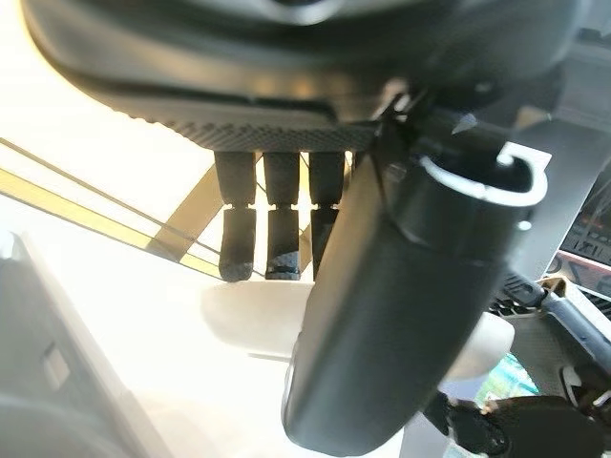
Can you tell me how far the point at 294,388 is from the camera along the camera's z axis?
0.246 ft

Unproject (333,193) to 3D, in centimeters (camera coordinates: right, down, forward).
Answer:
(0.6, -2.2, 13.4)

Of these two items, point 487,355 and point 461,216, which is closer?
point 461,216

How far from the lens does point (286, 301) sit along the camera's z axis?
3.92 inches

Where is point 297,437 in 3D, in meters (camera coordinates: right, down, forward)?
(-0.006, 0.053, 0.079)

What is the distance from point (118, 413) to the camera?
9.53 inches

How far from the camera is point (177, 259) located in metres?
0.793

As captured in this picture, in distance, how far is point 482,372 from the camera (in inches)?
4.34

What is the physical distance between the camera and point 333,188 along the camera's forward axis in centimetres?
13.3

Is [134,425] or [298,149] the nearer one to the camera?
[298,149]

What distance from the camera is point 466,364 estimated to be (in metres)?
0.105

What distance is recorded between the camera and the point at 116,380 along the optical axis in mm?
261

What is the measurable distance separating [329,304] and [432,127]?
39mm

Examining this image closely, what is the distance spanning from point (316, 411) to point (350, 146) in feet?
0.209

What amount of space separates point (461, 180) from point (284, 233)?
0.101m

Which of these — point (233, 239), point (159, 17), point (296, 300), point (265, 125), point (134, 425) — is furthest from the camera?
point (134, 425)

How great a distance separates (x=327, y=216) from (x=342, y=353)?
0.085 meters

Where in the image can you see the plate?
(239,314)
